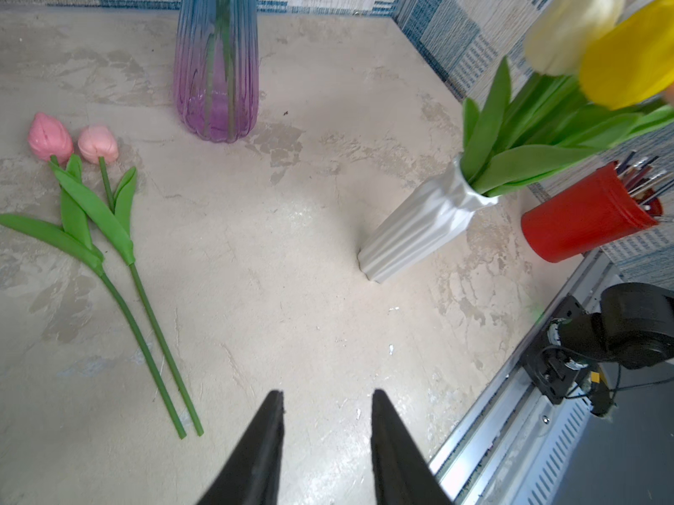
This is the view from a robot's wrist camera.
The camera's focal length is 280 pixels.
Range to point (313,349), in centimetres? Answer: 31.9 cm
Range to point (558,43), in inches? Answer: 5.5 in
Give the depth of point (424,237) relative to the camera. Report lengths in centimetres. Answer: 28.4 cm
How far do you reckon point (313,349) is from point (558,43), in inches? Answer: 11.8 in
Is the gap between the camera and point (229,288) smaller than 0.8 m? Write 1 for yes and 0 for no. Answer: 1
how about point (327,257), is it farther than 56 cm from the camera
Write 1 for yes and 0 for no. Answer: 0
